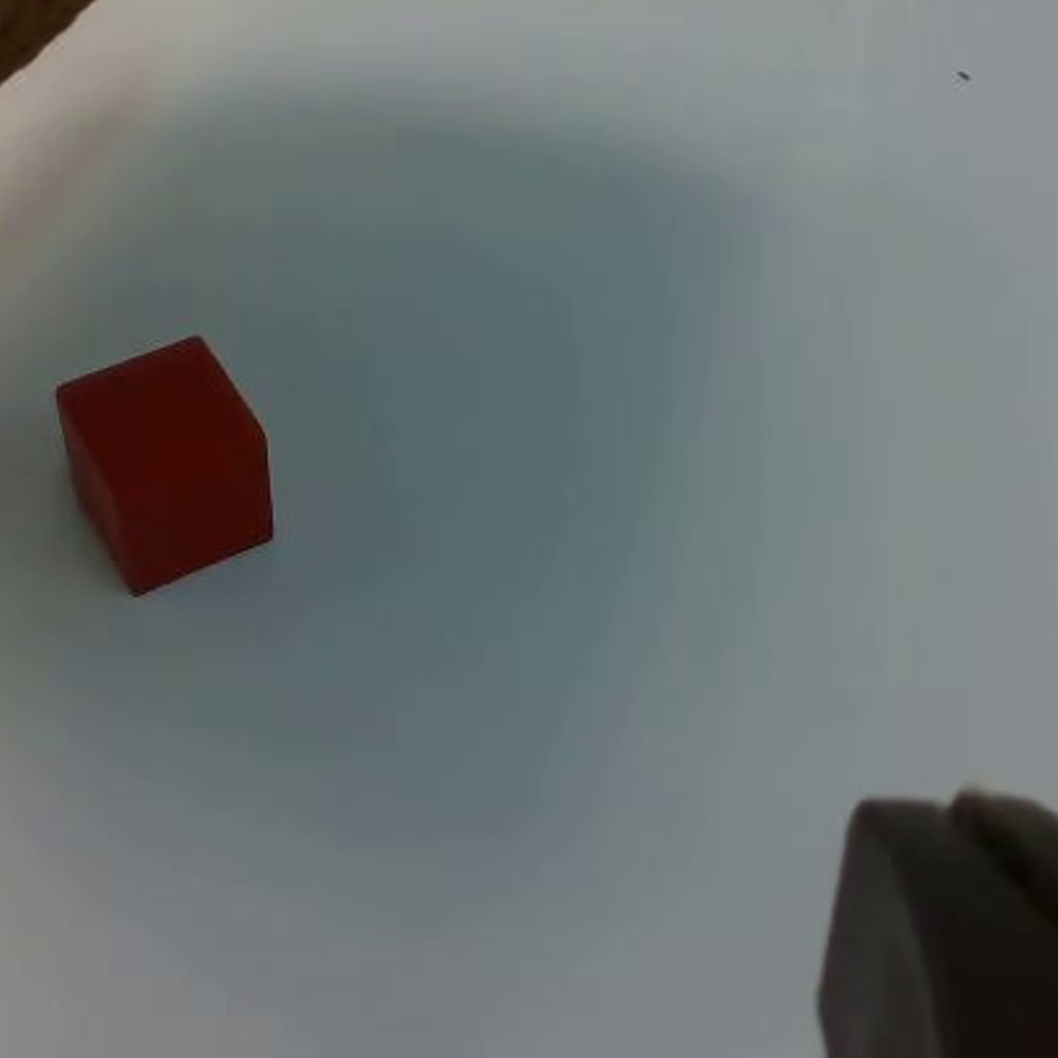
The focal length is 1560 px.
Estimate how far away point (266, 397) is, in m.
0.549
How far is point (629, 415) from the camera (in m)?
0.543
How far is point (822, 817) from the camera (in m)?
0.439
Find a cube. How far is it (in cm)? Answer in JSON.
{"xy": [168, 464], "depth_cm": 45.5}
